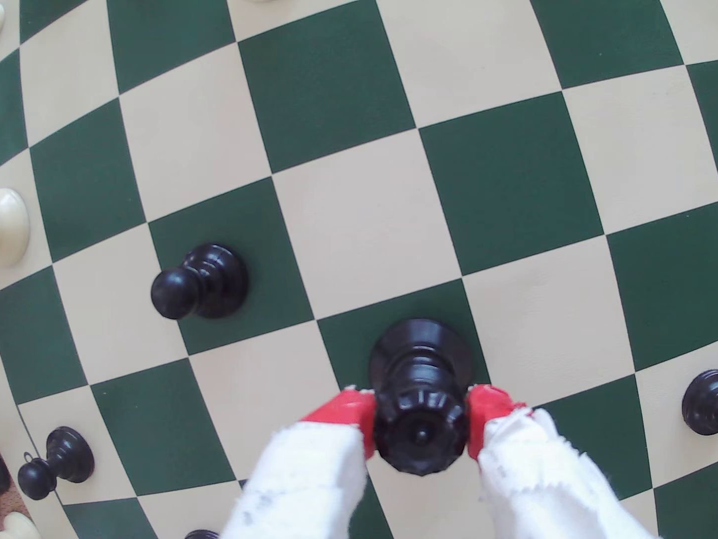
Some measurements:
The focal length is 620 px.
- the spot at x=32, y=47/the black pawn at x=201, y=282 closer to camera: the black pawn at x=201, y=282
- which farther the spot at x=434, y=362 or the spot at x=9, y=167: the spot at x=9, y=167
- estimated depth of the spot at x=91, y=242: 157 mm
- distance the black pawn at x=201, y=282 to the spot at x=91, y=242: 48 mm
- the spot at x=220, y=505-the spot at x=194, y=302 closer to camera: the spot at x=194, y=302
